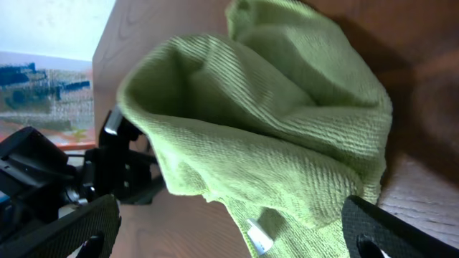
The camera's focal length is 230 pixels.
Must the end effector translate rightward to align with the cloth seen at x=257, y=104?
yes
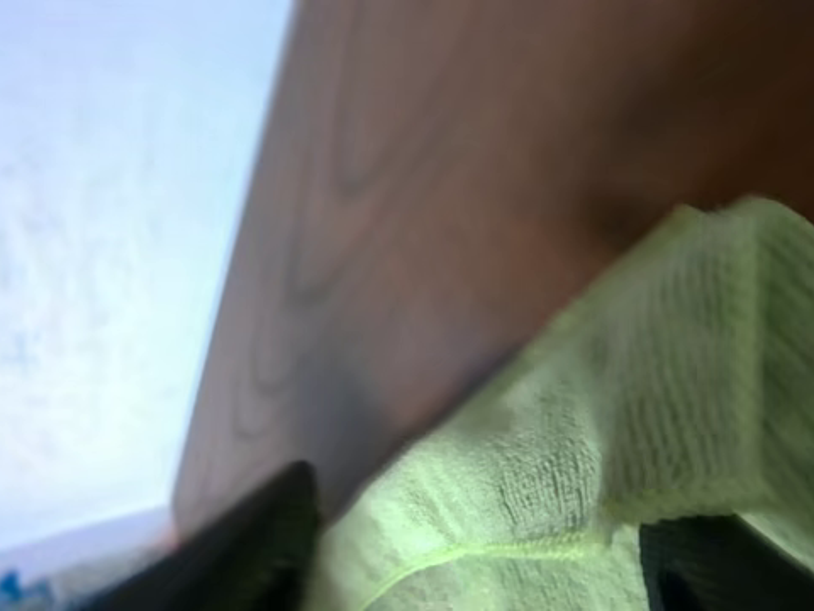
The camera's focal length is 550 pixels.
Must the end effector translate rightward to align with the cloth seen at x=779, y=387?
yes
